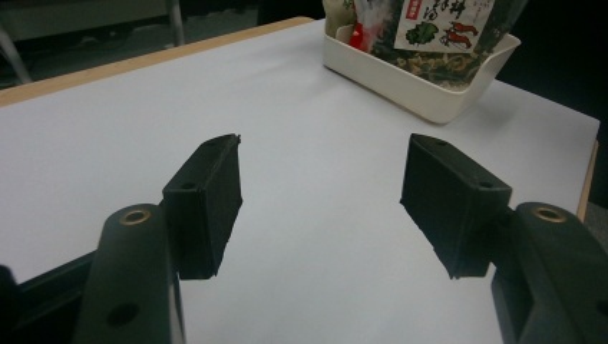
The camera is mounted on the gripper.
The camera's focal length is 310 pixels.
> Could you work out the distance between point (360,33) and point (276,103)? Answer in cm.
15.7 cm
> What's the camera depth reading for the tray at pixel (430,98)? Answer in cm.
37.6 cm
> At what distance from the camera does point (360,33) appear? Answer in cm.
42.4 cm
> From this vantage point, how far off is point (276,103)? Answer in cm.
39.0 cm
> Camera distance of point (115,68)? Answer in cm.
42.9 cm
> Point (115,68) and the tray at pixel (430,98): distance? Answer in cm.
42.2 cm
